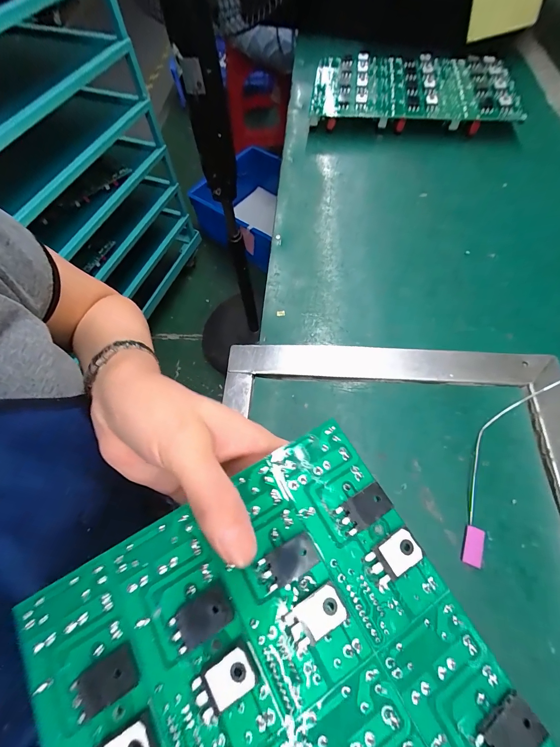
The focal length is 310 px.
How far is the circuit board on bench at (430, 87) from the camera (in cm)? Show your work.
Opposite edges: (311, 93), (520, 97)
True size: about 30.8 cm
Apparent size = sqrt((520 - 311)^2 + (97 - 93)^2) = 209 px
Distance from the camera = focal length * true size / apparent size = 310 * 30.8 / 209 = 45.7 cm
